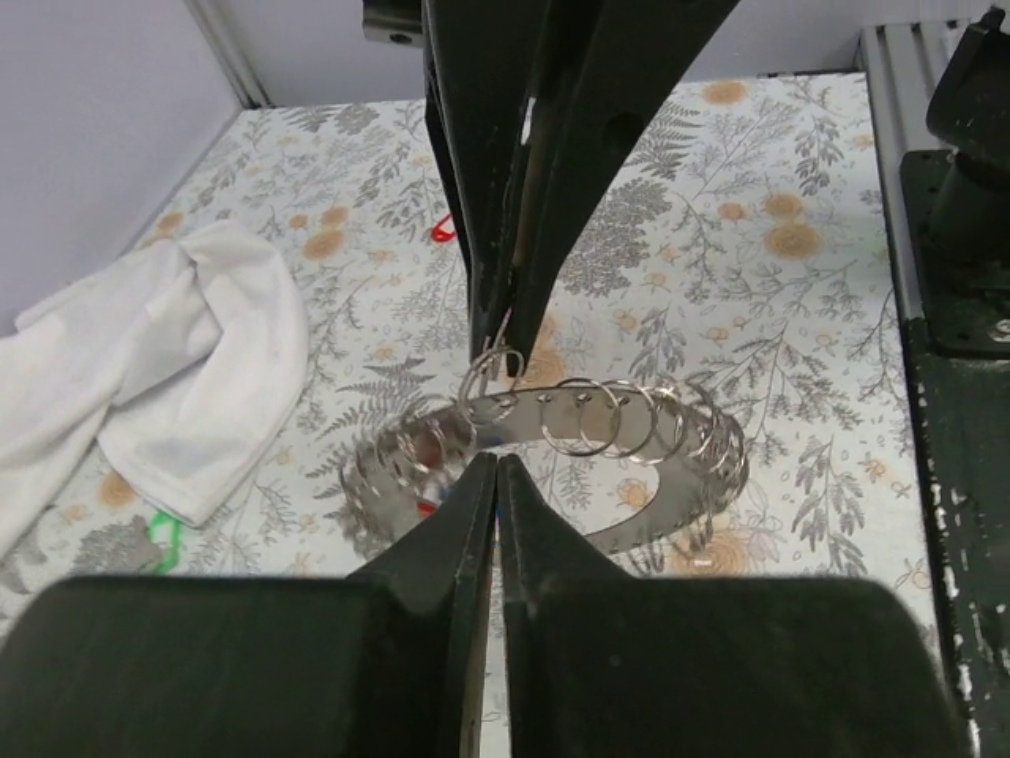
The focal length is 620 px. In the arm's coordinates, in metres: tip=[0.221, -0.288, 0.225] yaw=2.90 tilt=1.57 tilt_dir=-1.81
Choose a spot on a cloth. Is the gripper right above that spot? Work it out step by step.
Cloth: at (169, 356)
Where the gripper would land: (578, 685)
Error right in the image ≈ -0.300 m
Error up in the image ≈ 0.244 m
Image right, in the arm's axes = (cos(yaw), sin(yaw)) = (cos(2.90), sin(2.90)) = (-0.971, 0.239)
Image up, in the arm's axes = (-sin(yaw), cos(yaw)) = (-0.239, -0.971)
Move = error right × image right + error up × image up = -0.300 × (-0.971, 0.239) + 0.244 × (-0.239, -0.971) = (0.233, -0.309) m
New position = tip + move = (0.221, -0.288) + (0.233, -0.309) = (0.454, -0.597) m
Distance to move = √(0.233² + (-0.309)²) = 0.387 m
Lined up (within 0.02 m)? 0.387 ≥ 0.02, so no
